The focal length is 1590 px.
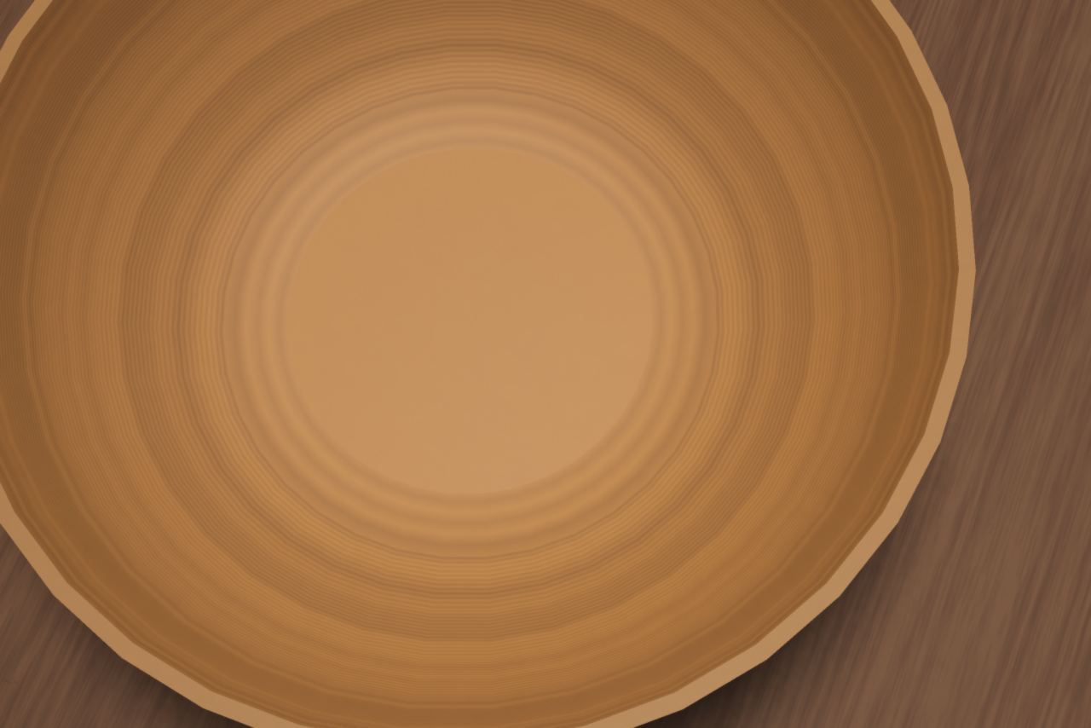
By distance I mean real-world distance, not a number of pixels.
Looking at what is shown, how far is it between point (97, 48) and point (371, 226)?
6.6 cm

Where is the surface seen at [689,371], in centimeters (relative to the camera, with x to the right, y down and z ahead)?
(3.0, 0.2, 32.9)

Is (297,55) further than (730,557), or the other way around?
(297,55)

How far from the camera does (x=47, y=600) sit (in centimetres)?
32.3

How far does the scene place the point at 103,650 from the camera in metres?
0.320

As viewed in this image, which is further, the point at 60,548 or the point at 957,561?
the point at 957,561

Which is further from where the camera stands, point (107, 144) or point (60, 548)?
point (107, 144)

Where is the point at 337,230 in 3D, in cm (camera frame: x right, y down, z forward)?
(-4.5, -2.9, 34.1)

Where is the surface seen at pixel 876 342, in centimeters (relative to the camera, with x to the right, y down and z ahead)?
(6.3, -0.4, 30.4)

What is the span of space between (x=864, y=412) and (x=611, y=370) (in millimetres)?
57

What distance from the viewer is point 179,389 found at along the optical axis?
0.323 metres

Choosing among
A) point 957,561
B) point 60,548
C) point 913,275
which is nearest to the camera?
point 60,548

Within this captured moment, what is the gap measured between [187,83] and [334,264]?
4.8cm

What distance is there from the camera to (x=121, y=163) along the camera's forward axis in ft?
1.066

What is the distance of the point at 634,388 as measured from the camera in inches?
12.98

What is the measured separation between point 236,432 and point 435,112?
83 millimetres

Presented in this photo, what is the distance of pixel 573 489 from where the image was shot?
1.059 feet

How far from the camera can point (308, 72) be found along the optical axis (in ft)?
1.124

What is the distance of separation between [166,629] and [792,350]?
5.21 inches

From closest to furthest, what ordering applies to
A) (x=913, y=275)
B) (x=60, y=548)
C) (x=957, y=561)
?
(x=60, y=548) < (x=913, y=275) < (x=957, y=561)

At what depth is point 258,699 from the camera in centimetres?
26.9

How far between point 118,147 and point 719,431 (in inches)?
5.34

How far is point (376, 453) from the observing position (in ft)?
1.071
